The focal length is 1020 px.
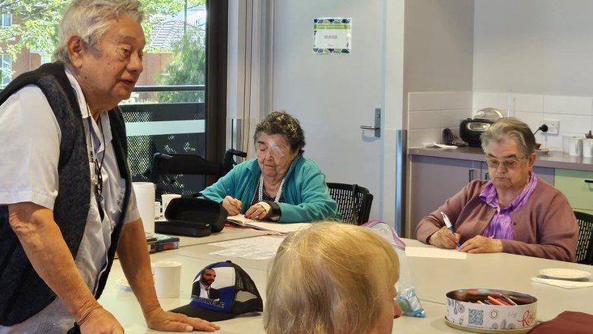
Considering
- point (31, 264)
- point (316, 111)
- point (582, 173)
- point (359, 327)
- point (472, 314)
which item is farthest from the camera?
point (316, 111)

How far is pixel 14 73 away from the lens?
5634mm

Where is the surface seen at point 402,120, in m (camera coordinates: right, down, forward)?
(0.62, -0.27, 6.07)

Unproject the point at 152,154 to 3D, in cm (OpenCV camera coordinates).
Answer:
(-89, -7, 631)

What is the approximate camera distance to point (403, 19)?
6.00 m

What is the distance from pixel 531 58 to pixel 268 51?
1.67 meters

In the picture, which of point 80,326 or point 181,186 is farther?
point 181,186

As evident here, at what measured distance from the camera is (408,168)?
20.2 feet

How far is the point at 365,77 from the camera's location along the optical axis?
20.8 ft

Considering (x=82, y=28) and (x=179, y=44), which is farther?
(x=179, y=44)

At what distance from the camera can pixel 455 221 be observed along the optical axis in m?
4.23

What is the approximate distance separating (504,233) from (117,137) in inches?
79.8

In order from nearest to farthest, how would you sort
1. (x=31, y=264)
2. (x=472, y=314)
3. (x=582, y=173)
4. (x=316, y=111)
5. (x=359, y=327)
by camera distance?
1. (x=359, y=327)
2. (x=31, y=264)
3. (x=472, y=314)
4. (x=582, y=173)
5. (x=316, y=111)

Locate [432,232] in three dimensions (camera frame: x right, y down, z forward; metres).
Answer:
(0.53, 0.25, 4.02)

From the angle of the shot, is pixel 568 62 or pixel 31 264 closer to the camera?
pixel 31 264

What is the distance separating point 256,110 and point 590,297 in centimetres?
389

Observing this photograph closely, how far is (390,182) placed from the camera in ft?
20.3

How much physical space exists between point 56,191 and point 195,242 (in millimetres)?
1720

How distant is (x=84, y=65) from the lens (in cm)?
228

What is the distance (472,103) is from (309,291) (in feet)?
16.5

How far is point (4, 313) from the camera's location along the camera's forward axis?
7.15 ft

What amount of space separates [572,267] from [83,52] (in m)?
1.99

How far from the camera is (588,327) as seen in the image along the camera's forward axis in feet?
7.76
